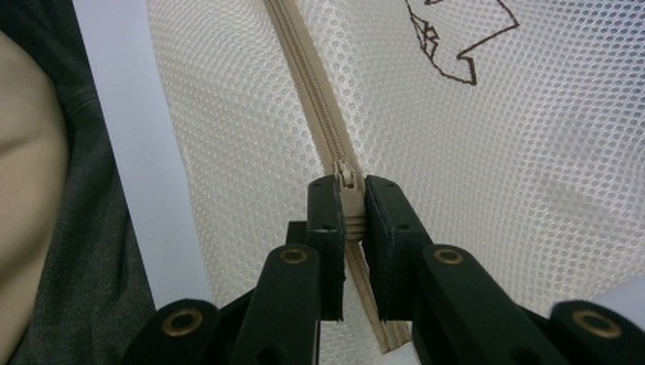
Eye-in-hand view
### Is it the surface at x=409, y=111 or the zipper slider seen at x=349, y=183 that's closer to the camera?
The zipper slider seen at x=349, y=183.

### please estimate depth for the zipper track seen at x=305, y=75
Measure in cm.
Around 13.5 cm.

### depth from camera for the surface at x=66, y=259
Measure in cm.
Around 21.1 cm.

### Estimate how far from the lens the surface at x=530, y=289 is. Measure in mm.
Around 150 mm.

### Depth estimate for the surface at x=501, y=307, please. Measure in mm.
Around 55 mm.

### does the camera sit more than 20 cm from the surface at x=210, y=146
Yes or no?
No.

